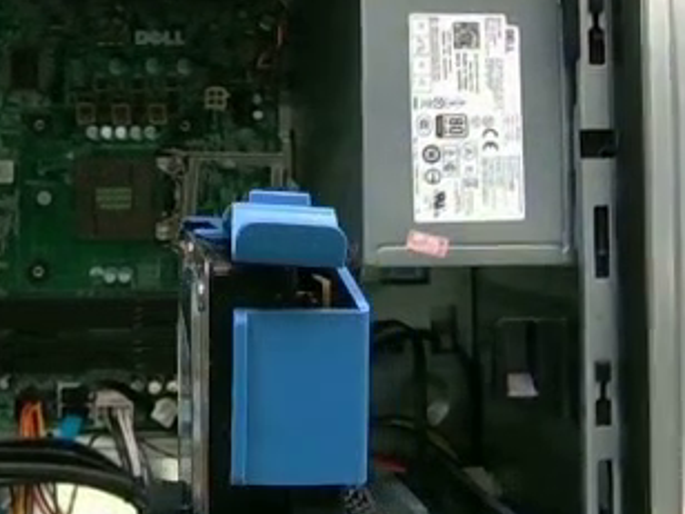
| the disk at <290, 374> camera range (inches) | 4.9 |
| closest to lens, the spot at <328, 303> or the power-supply box at <457, 116> | spot at <328, 303> |
| the spot at <590, 250> ↔ the spot at <490, 421> distance (inches) | 6.3 |
| spatial distance the disk at <290, 374> to the power-supply box at <457, 116> (inches) | 8.8 |
| lens-to-spot at <617, 435> distance (inches) | 13.5 |
| distance camera to the spot at <590, 250> (inches) | 13.2 |
